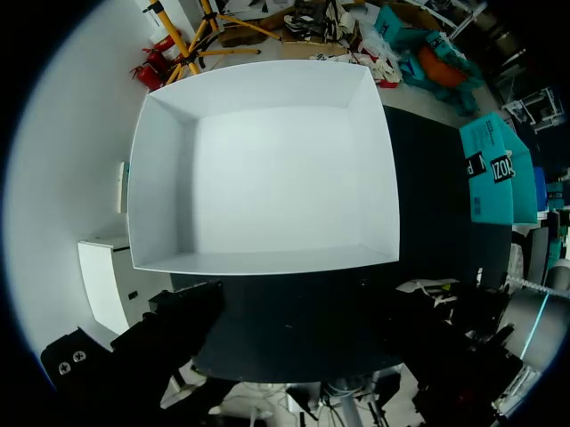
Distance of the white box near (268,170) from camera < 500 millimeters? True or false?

true

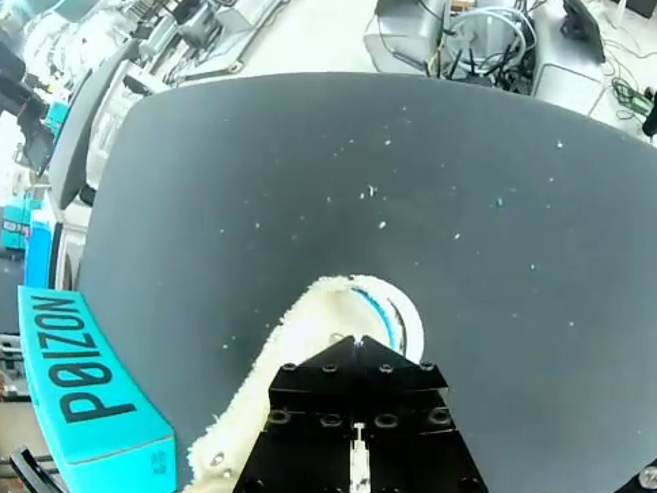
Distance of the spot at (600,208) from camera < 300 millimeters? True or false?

true

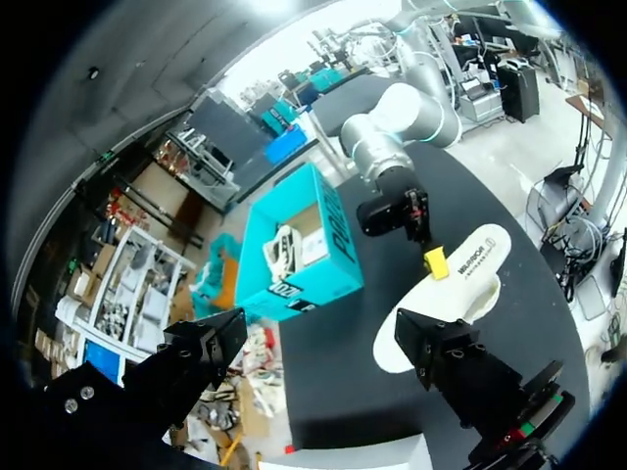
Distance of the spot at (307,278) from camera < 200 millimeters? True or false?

false

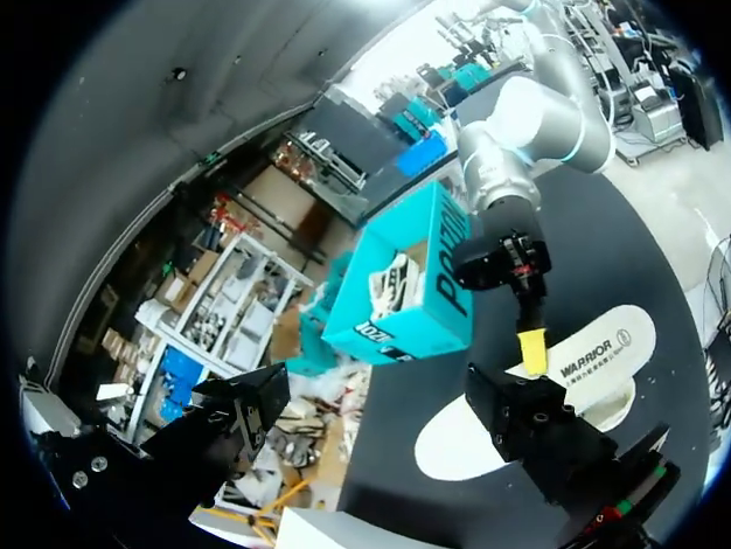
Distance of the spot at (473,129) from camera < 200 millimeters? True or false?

false

